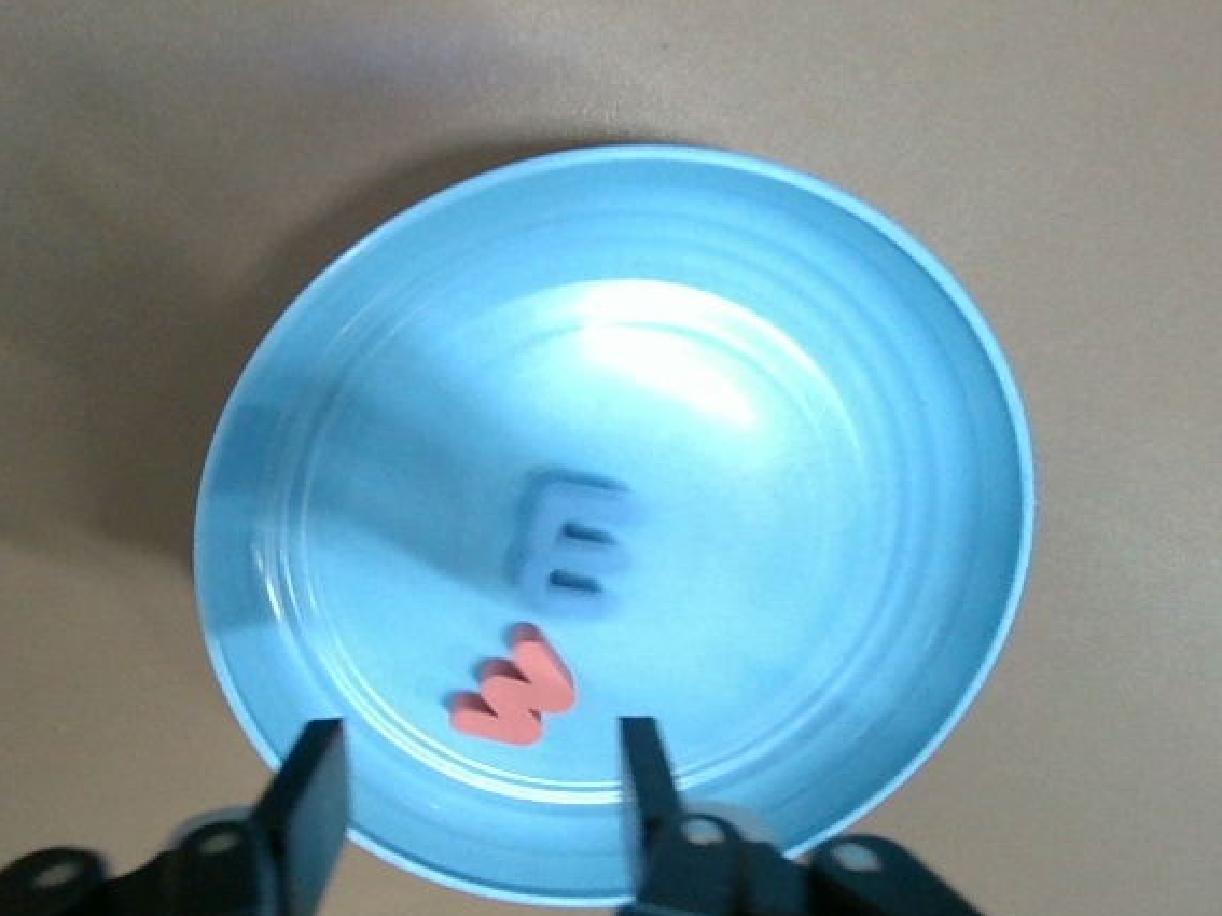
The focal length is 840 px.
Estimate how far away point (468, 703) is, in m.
0.224
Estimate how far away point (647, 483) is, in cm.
21.1
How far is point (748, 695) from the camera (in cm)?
23.3
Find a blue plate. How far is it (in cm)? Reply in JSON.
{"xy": [654, 408], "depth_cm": 20.4}
